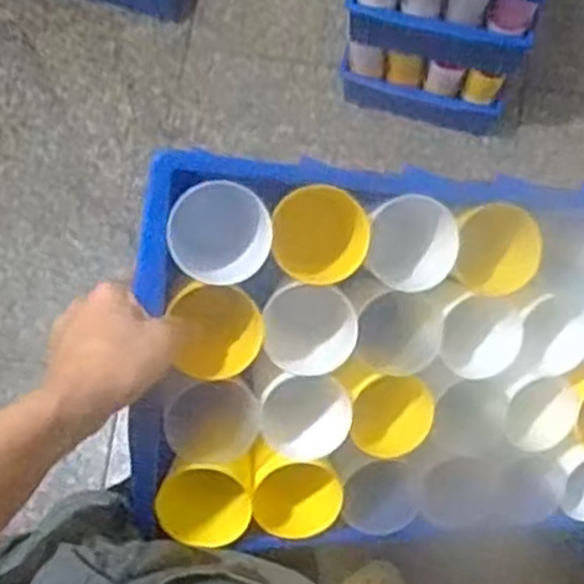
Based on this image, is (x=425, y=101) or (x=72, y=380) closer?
(x=72, y=380)

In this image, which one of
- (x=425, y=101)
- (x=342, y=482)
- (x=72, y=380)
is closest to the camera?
(x=72, y=380)

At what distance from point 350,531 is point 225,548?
3.64 inches

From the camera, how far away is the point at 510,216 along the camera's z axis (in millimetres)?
566

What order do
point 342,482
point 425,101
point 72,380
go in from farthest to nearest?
point 425,101 → point 342,482 → point 72,380

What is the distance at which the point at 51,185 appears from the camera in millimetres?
1436

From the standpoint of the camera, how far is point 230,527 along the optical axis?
1.870 ft

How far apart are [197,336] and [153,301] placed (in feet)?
0.17

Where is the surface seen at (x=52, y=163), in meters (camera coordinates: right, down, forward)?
(-0.399, -0.213, 1.443)

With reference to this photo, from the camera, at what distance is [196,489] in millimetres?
573

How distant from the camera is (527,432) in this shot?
0.63m

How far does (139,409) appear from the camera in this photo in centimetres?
55.2

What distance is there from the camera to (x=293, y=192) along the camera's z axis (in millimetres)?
527

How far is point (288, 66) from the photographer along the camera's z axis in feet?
4.76

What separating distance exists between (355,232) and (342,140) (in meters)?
0.91

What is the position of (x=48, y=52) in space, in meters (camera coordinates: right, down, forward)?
(-0.416, -0.409, 1.496)

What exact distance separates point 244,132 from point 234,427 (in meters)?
0.94

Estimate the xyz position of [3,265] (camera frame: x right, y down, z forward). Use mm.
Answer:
(-471, -39, 1404)

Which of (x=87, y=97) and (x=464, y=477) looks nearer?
(x=464, y=477)

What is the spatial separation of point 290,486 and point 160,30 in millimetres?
1076

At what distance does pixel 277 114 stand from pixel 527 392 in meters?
0.92

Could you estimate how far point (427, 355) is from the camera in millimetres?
583

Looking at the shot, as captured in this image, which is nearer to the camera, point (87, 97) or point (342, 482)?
point (342, 482)
